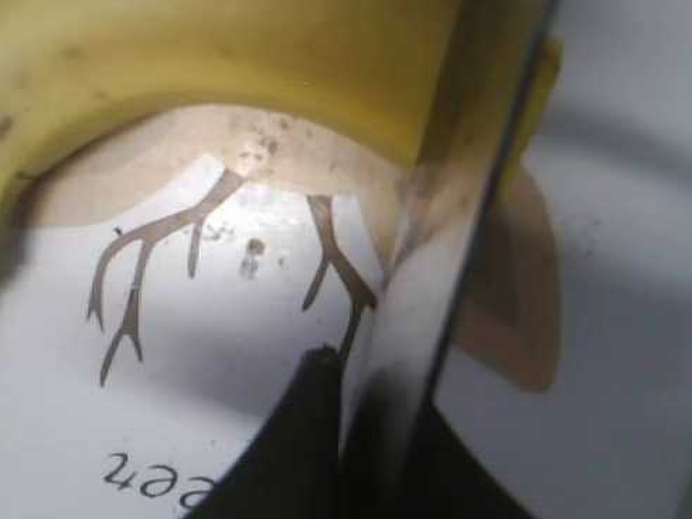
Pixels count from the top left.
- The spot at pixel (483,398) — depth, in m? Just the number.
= 0.158
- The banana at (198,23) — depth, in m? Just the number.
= 0.115
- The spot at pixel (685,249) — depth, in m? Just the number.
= 0.150
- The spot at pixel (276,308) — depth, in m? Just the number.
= 0.154
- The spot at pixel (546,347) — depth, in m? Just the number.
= 0.155
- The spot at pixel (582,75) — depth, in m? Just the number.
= 0.143
